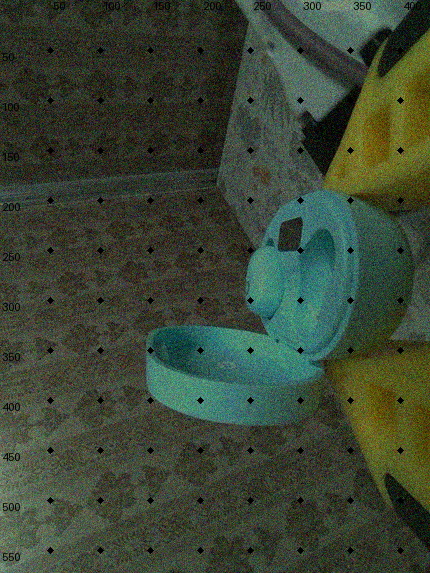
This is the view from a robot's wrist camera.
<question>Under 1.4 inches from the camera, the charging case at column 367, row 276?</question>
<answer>No</answer>
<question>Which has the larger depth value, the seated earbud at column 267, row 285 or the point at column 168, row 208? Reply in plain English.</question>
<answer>The point at column 168, row 208 is further.</answer>
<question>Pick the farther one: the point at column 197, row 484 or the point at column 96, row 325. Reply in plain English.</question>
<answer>The point at column 96, row 325 is more distant.</answer>
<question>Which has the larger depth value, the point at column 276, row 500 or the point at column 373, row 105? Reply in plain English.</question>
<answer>Looks like the point at column 276, row 500.</answer>
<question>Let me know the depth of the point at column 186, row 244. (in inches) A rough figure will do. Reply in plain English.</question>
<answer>Somewhere near 35 inches.</answer>
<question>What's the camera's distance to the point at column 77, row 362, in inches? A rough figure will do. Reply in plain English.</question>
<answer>It's 26 inches away.</answer>
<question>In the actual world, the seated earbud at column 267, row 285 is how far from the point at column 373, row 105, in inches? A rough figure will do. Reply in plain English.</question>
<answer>Close to 2 inches.</answer>
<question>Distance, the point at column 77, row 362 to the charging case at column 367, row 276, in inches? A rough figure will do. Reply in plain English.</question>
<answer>Somewhere around 26 inches.</answer>
